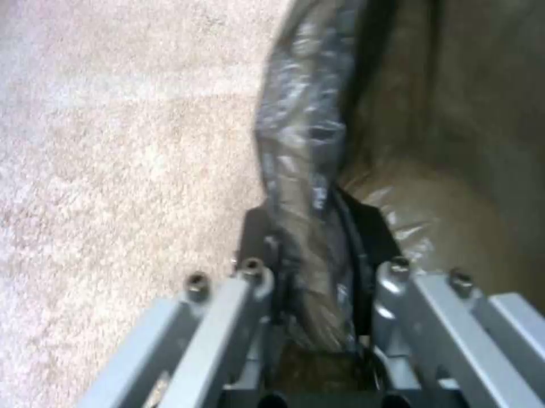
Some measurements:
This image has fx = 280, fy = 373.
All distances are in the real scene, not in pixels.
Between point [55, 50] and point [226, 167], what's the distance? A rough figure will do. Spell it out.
thirty-two centimetres
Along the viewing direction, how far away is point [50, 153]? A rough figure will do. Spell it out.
thirty-six centimetres
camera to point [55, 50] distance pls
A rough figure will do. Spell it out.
forty-three centimetres
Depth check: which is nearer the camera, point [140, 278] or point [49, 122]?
point [140, 278]
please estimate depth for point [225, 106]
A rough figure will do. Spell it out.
thirty-eight centimetres
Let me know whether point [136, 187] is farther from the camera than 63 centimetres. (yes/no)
no
